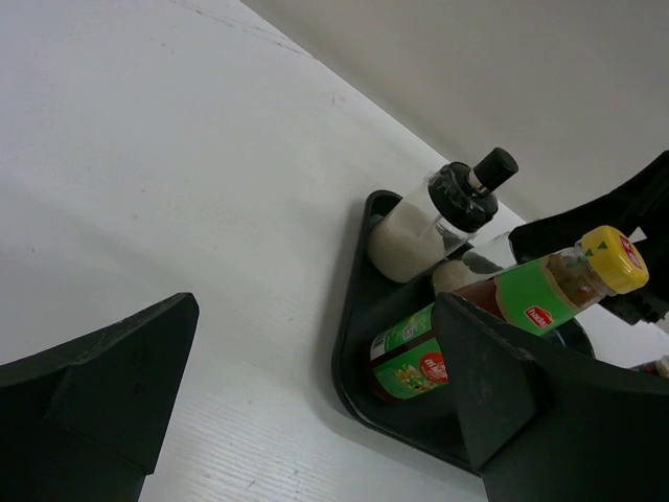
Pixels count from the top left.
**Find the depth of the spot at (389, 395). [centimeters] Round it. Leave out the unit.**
30

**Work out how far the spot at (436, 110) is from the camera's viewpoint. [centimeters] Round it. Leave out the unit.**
58

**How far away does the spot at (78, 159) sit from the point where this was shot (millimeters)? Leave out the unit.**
274

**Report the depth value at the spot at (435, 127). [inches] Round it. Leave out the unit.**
23

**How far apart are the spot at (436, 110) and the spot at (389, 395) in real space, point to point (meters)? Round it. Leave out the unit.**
0.43

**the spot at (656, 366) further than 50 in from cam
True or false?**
false

